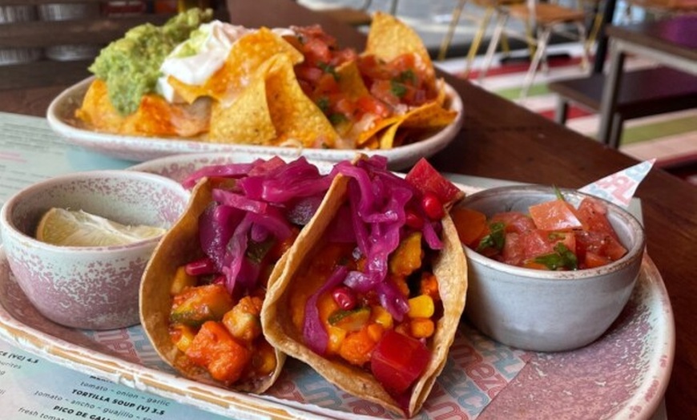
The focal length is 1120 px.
**Report the longest visible dimension of the diced zucchini located at 201,304. (Unit: m) Just the number.**
0.027

**How far from the camera would you say the diced zucchini located at 201,304 is? (Unit: m) Just the number.**
0.481

**Edge to edge, how wide is the small white ceramic bowl located at 549,292? (Unit: m) Just the number.**
0.071

**how long the lime wedge in real life
(Unit: m) Just the number.**
0.058

**The white oval plate located at 184,145: how long? (Unit: m) Just the number.**
0.234

**Which is farther away in this picture, the white oval plate located at 184,145 or the lime wedge?**
white oval plate

**Report the depth value at the small white ceramic bowl located at 549,292. (Unit: m) Just the number.**
0.475

